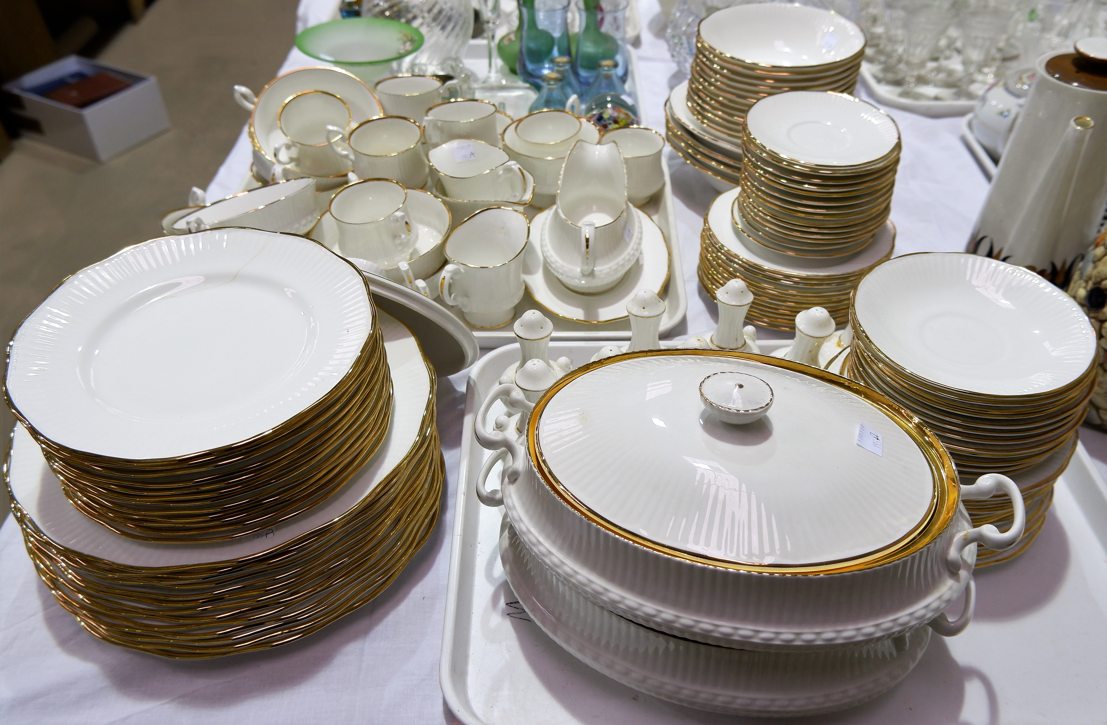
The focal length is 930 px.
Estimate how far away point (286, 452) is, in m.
0.542
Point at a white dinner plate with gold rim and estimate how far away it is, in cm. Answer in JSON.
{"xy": [171, 555], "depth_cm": 55.5}
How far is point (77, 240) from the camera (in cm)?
159.2
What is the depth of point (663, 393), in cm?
52.0
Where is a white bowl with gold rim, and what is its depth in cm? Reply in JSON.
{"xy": [742, 505], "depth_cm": 47.3}
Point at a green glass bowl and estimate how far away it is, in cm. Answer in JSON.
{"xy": [361, 44], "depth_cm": 112.7}
